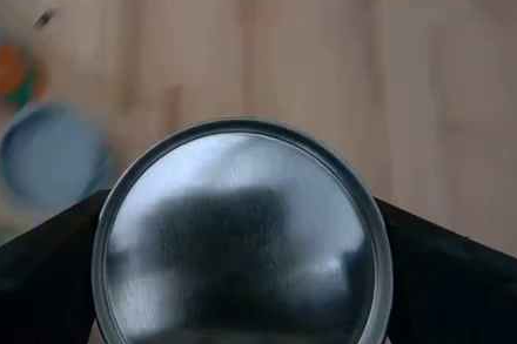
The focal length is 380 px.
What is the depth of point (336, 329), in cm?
8.1
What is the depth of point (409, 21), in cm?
39.0
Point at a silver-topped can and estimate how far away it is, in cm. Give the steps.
Position in the image: (243, 240)
Edge pixels: (96, 238), (387, 238)
Span in the image = 387 - 96 = 291 px
True span ≈ 6.6 cm
Distance from the camera = focal length * true span / span in the image = 380 * 6.6 / 291 = 8.6 cm
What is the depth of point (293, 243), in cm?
8.6
